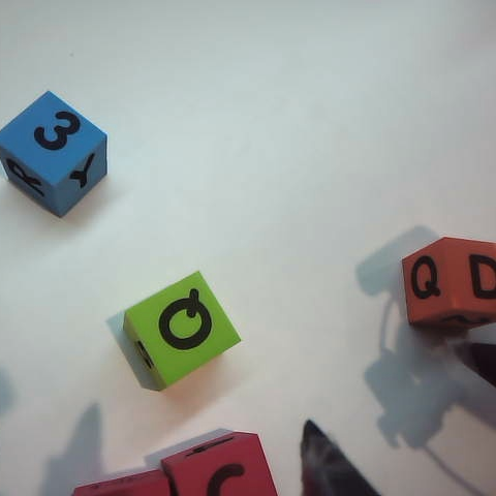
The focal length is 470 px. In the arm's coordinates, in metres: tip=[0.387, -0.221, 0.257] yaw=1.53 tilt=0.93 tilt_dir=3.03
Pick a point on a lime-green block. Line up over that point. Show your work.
Lime-green block: at (179, 328)
Where the gripper would land: (135, 452)
Gap right in the picture ≈ 0.020 m
Gap up in the picture ≈ 0.066 m
Picture right, in the arm's axes = (cos(yaw), sin(yaw)) = (cos(1.53), sin(1.53)) = (0.041, 0.999)
Picture up, in the arm's axes = (-sin(yaw), cos(yaw)) = (-0.999, 0.041)
Move = gap right · picture right + gap up · picture up = 0.020 · (0.041, 0.999) + 0.066 · (-0.999, 0.041) = (-0.065, 0.023) m
New position = tip + move = (0.387, -0.221) + (-0.065, 0.023) = (0.322, -0.198) m
Length of the move = √((-0.065)² + 0.023²) = 0.069 m
Lined up to begin with (within 0.02 m)? 0.069 ≥ 0.02, so no
